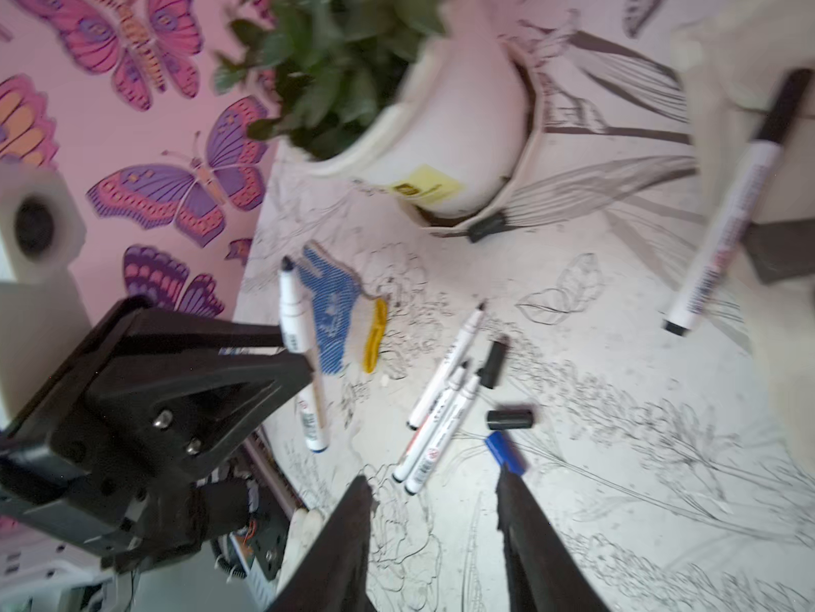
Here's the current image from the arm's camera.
In order to align with the blue pen cap at [505, 453], should the arm translate left or right? Answer in a sentence.
Answer: The lateral correction needed for the blue pen cap at [505, 453] is to the right.
Is the gap between the fingertips and the blue-dotted glove at [348, 315] smaller than 14cm?
Answer: no
